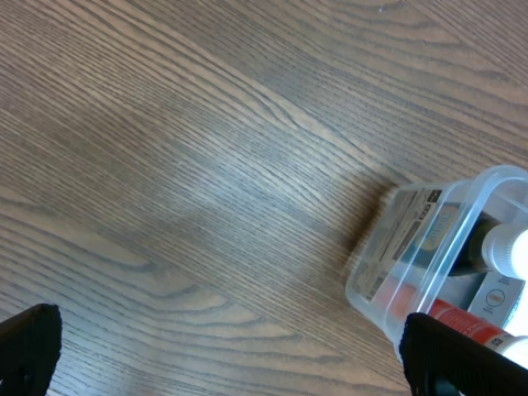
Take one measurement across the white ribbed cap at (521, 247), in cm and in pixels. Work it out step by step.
True size ≈ 2.8 cm
Opposite edges: (516, 277), (526, 225)
Size in pixels = √((526 - 516)² + (277 - 225)²) = 53 px
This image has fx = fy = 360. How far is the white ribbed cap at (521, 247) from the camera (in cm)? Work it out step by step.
Depth = focal length · true size / size in pixels = 360 · 2.8 / 53 = 19.0 cm
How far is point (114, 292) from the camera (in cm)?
27.0
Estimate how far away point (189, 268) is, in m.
0.277
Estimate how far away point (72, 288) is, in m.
0.265
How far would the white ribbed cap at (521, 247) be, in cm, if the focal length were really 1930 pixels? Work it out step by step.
Depth = focal length · true size / size in pixels = 1930 · 2.8 / 53 = 102.0 cm
